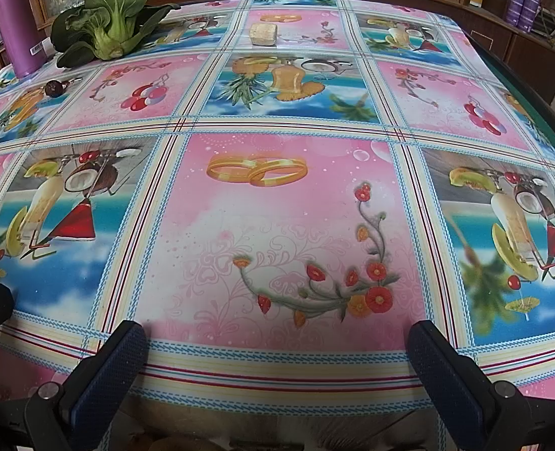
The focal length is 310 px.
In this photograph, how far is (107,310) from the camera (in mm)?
116

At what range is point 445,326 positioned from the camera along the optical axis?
0.369 feet

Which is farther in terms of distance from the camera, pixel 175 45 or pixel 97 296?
pixel 175 45

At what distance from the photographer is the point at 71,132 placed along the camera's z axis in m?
0.20

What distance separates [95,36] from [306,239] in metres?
0.34

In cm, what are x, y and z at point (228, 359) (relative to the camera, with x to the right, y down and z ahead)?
(-1.8, 4.9, 10.6)

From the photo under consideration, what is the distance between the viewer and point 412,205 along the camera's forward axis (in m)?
0.15

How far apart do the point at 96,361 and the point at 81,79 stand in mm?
328

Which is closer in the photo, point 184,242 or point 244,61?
point 184,242

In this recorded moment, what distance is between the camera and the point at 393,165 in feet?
0.56

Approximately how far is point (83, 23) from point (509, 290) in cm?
43.4

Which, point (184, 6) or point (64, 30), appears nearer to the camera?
point (64, 30)

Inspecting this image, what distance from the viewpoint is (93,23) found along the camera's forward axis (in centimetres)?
24.8

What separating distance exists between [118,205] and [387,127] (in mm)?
176

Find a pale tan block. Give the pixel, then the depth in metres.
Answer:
(263,32), 0.275 metres

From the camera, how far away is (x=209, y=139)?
183 mm

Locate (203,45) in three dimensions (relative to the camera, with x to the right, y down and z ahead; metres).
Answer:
(-0.082, -0.202, 0.298)

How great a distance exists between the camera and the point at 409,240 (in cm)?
14.0
